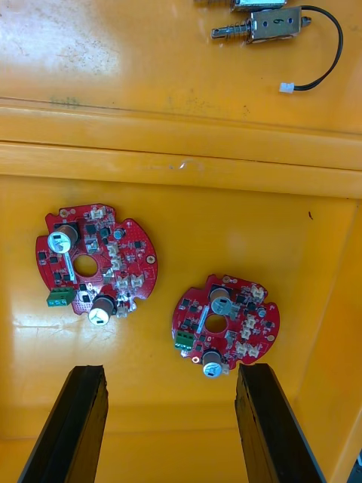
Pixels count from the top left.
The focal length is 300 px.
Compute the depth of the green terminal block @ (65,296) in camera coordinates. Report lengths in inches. 8.7 inches.
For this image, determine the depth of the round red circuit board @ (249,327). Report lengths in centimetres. 24.9 centimetres.
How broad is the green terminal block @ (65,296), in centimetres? 1.9 centimetres.
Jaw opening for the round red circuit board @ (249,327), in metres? 0.091 metres.
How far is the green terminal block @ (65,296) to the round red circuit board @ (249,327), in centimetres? 15.1 centimetres.
